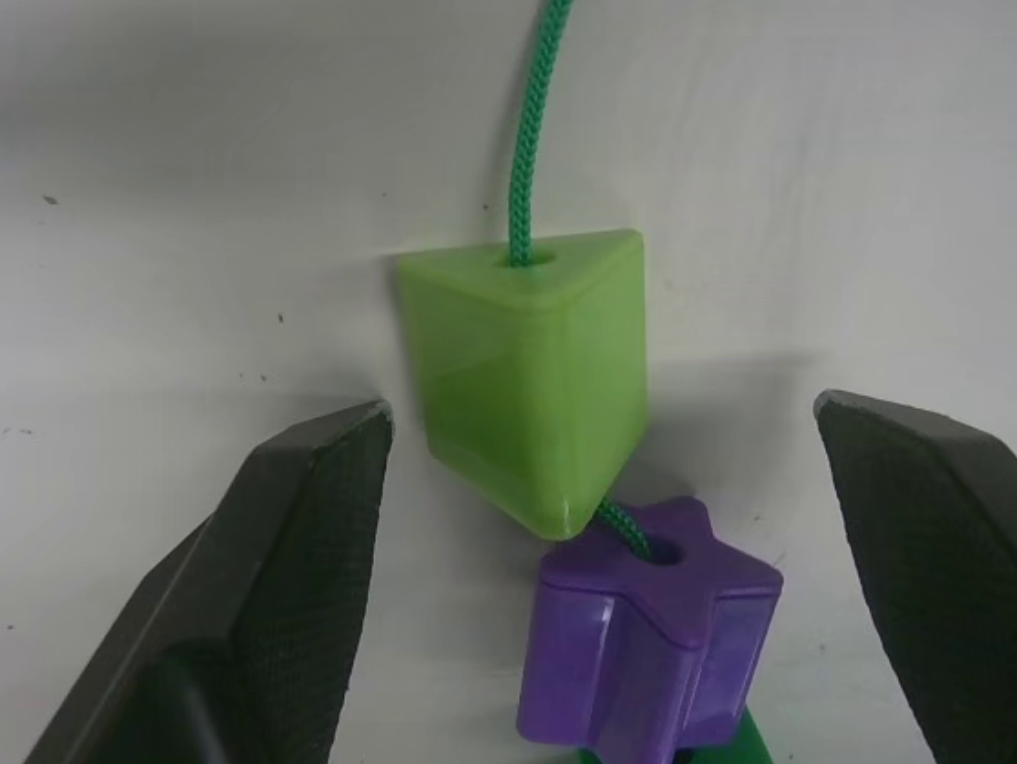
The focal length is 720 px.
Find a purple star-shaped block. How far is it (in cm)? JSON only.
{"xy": [660, 640], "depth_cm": 9.2}
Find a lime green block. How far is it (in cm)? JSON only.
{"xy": [533, 367], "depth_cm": 8.0}
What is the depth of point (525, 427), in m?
0.084
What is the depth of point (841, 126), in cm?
9.9
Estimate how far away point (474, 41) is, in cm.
8.8
